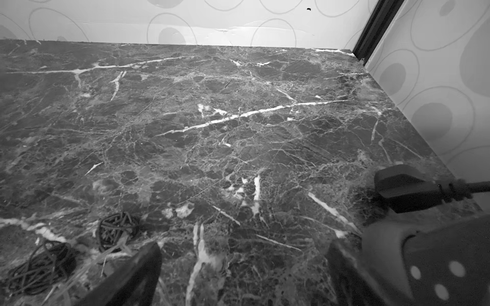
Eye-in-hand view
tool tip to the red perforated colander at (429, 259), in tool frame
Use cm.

10.4 cm right, then 0.6 cm down, then 0.1 cm back

